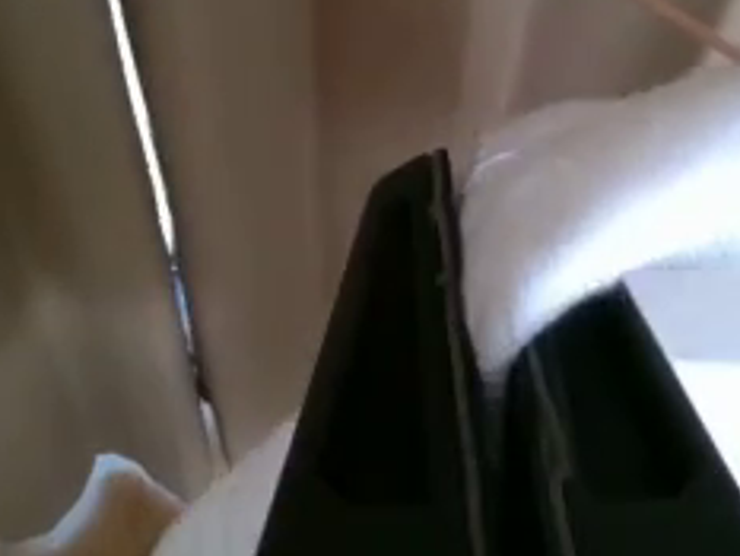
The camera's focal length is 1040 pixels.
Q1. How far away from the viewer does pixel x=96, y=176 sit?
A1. 0.695 m

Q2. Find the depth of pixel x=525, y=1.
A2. 0.709 m

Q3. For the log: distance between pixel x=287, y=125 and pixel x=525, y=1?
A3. 0.189 m

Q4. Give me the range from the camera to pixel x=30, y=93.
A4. 0.639 m

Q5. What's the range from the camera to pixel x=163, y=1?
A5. 0.582 m

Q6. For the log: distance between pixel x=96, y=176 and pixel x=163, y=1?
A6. 0.158 m

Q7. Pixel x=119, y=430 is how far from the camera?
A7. 1.040 m

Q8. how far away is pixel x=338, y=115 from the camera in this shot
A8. 0.761 m

